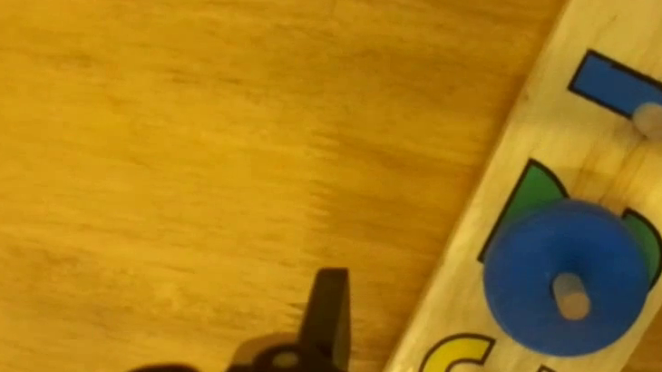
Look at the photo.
Along the viewing direction, how far away is the peg located at (x=570, y=298), in inches? Roughly is fine. Format: JSON
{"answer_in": 6}
In terms of depth, which comes first from the camera: the spot at pixel (x=387, y=354) or the spot at pixel (x=527, y=73)? Format: JSON
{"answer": "spot at pixel (x=527, y=73)"}
Answer this for the image: the spot at pixel (x=570, y=268) closer to the camera than the spot at pixel (x=400, y=364)? Format: JSON
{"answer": true}
The spot at pixel (x=475, y=207) — depth, in inches? Roughly is fine. Format: JSON
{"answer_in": 7}
Can you measure the peg located at (x=570, y=298) to the spot at pixel (x=527, y=73), in inches? Roughly is fine. Format: JSON
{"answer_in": 2}
distance from the spot at pixel (x=400, y=364) to the spot at pixel (x=475, y=207), in inches? Roughly is fine. Format: JSON
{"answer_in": 2}
